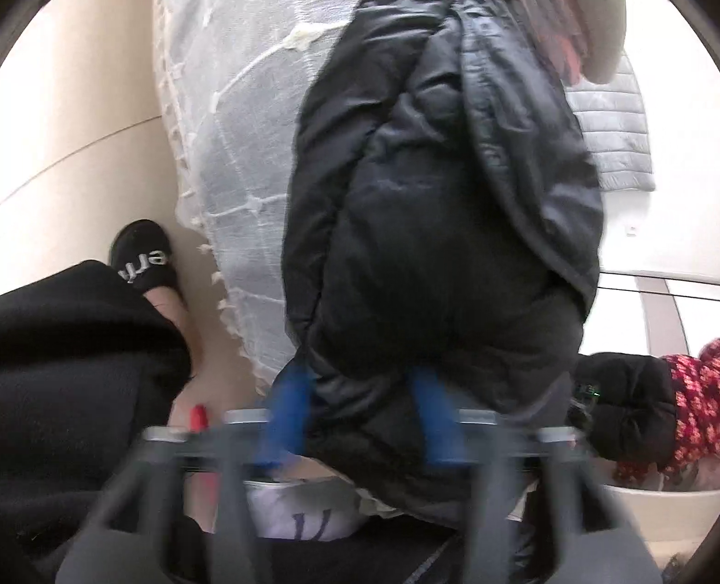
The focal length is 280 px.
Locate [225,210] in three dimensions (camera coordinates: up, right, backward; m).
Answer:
(0.053, -0.087, -0.163)

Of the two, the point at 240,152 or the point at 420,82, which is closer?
the point at 420,82

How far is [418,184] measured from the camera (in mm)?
76

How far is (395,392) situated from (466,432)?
37 millimetres

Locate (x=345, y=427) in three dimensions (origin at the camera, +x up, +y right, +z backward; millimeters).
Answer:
(-58, -6, -111)

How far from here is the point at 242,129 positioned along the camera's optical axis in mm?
114

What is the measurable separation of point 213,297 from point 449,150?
393 mm

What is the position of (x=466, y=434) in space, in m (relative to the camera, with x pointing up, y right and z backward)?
(-0.041, 0.031, -0.070)

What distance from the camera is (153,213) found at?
310 millimetres

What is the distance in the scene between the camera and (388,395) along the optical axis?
0.340 feet

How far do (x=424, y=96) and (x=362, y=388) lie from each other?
10.4 cm

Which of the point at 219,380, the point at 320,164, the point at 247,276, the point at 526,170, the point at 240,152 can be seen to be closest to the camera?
the point at 526,170

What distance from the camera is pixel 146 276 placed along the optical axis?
26.5 cm

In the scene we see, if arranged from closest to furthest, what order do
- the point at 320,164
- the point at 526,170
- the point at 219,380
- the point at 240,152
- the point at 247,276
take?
the point at 526,170 < the point at 320,164 < the point at 240,152 < the point at 247,276 < the point at 219,380

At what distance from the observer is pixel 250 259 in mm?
174

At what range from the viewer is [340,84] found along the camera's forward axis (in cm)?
7.9

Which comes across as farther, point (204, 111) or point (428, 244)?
point (204, 111)

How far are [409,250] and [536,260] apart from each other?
0.040 m

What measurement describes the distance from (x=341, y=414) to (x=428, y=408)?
3.9 cm

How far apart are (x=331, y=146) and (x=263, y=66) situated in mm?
55

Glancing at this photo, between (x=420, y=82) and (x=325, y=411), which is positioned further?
(x=325, y=411)

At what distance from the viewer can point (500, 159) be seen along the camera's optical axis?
2.57 inches

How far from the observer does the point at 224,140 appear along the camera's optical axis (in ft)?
0.411
